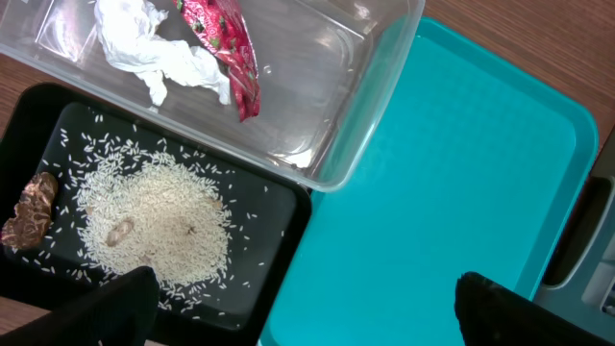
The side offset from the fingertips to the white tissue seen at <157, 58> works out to 0.14m to the left.
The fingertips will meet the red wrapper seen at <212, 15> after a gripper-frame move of 0.09m to the left, 0.08m up and 0.24m forward.
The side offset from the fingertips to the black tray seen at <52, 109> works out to 0.24m to the left.
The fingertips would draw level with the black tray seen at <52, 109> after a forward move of 0.22m.
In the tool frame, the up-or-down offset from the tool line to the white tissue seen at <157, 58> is 0.04m up.
